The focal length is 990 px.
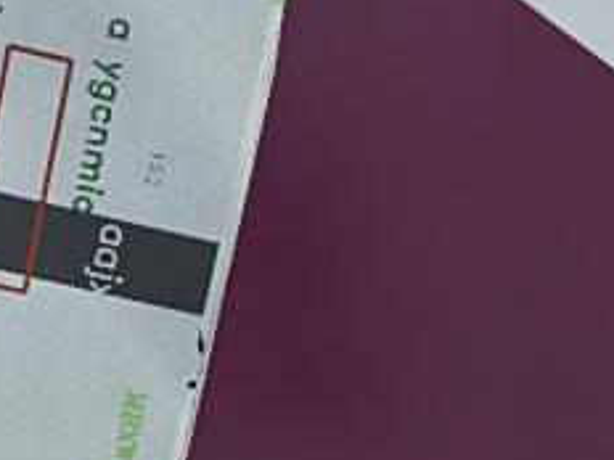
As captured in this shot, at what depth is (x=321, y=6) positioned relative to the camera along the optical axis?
179 millimetres

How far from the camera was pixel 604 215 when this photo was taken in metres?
0.18

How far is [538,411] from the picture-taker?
7.25 inches

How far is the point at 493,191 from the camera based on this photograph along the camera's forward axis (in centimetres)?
18.2

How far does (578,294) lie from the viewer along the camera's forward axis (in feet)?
0.60

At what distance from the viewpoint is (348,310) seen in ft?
0.60

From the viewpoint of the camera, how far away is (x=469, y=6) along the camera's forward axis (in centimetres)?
18.1
